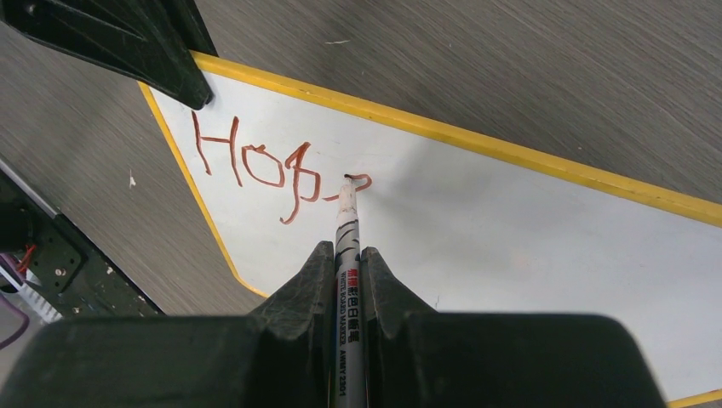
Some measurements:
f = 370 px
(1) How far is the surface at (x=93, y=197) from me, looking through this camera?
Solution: Roughly 17.9 in
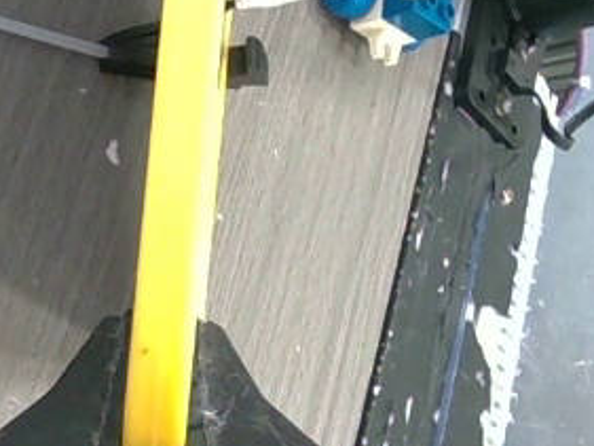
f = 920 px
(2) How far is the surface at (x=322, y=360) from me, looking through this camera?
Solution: Roughly 17.7 in
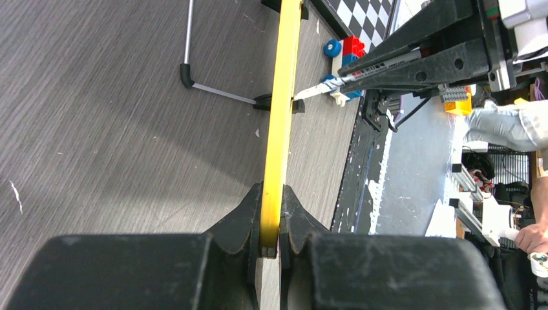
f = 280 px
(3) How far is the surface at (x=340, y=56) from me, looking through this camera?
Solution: Roughly 18.2 in
